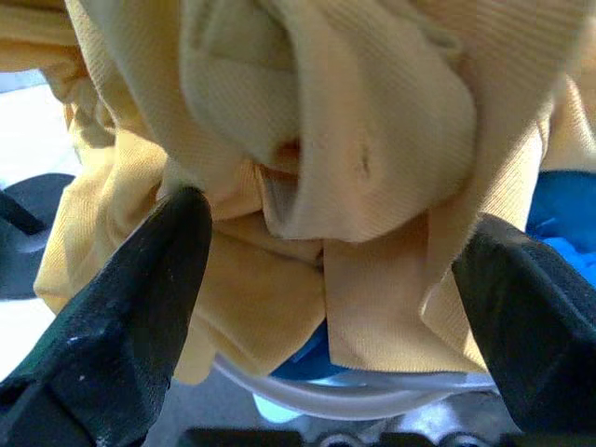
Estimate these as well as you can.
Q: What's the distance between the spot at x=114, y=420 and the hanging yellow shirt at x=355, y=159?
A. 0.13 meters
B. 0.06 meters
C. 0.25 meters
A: B.
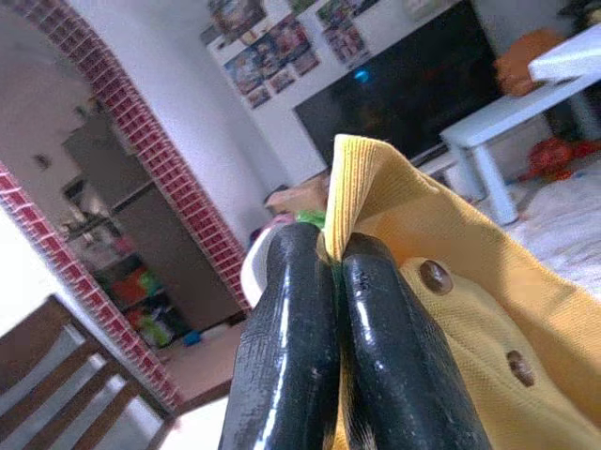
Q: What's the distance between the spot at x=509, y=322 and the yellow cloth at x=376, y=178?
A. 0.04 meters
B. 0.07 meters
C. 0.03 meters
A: B.
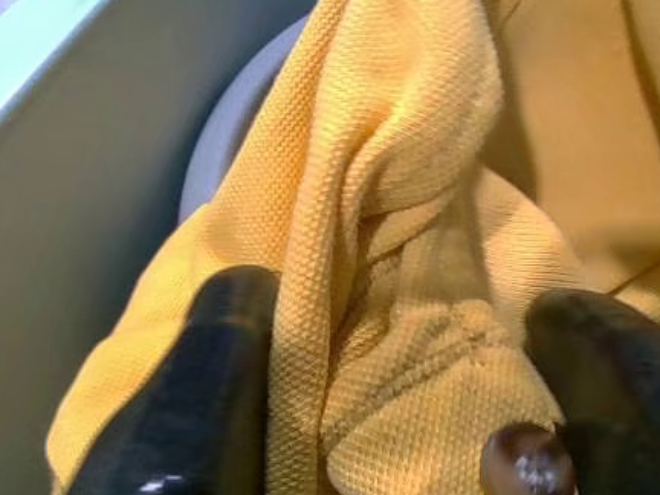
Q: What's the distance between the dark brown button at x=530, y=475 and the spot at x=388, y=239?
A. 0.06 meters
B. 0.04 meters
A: B.
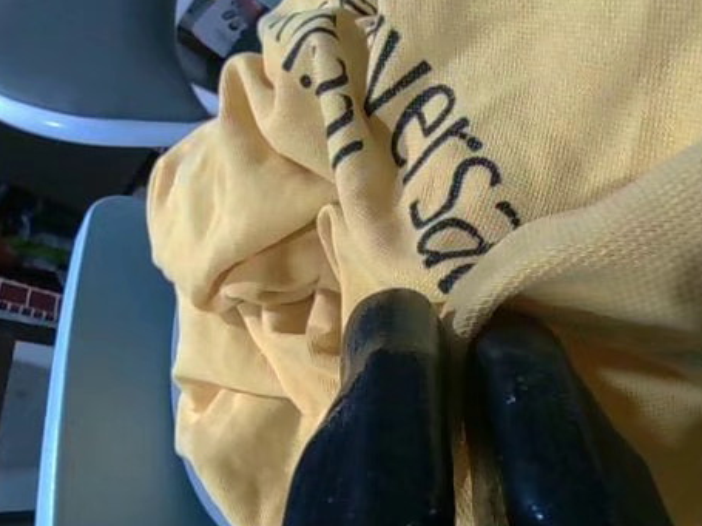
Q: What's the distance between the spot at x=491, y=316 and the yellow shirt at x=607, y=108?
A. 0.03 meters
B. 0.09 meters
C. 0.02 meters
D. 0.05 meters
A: D.
